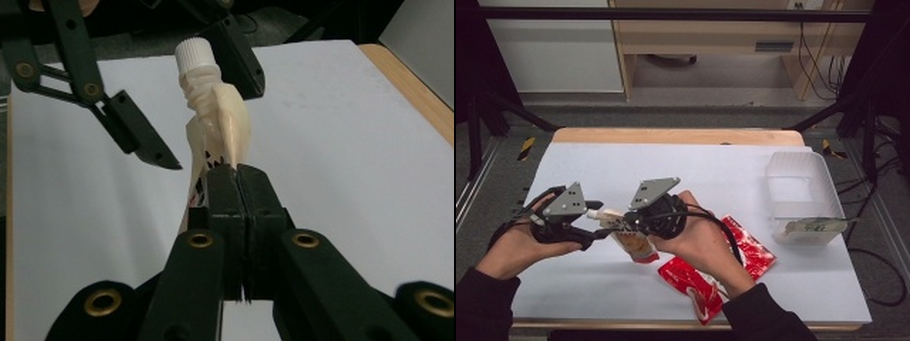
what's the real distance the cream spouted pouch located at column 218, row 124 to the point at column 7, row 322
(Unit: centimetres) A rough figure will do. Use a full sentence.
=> Going straight from the cream spouted pouch located at column 218, row 124 to the point at column 7, row 322 covers 23 cm.
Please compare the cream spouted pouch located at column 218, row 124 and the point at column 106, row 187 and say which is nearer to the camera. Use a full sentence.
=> Between the point at column 106, row 187 and the cream spouted pouch located at column 218, row 124, the nearer to the camera turns out to be the cream spouted pouch located at column 218, row 124.
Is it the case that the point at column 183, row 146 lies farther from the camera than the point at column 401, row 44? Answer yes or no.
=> No
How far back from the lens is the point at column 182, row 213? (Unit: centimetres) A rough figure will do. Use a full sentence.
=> The distance between the camera and the point at column 182, row 213 comes out to 29 cm.
